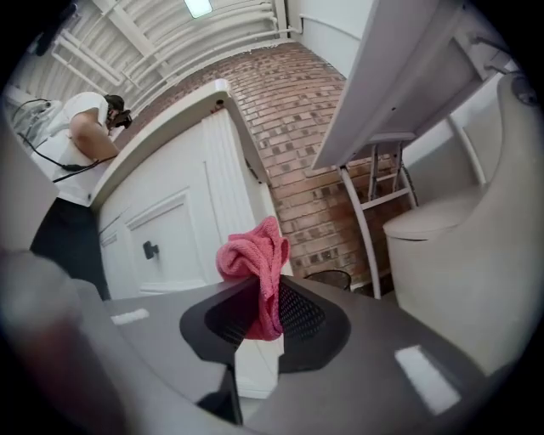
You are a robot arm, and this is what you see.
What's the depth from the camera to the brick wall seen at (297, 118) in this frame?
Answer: 67.0 centimetres
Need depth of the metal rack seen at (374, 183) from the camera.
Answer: 46.0 centimetres
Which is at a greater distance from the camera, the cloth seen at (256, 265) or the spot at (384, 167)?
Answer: the spot at (384, 167)
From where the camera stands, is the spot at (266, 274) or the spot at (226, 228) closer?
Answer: the spot at (266, 274)
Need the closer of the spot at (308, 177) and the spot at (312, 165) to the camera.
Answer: the spot at (312, 165)
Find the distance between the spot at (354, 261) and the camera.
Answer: 58.1 centimetres
